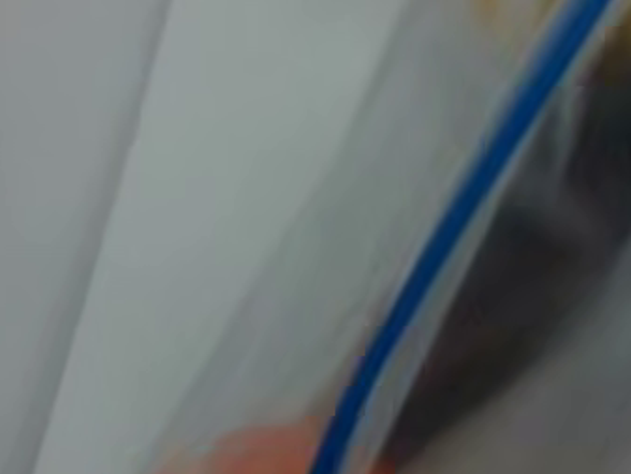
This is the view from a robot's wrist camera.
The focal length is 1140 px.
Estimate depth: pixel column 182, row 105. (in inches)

17.5

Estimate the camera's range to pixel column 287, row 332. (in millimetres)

369

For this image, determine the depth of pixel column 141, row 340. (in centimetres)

42.1

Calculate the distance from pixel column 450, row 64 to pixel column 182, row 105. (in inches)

5.2

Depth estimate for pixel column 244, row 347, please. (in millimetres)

381

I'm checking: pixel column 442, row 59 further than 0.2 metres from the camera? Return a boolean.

True

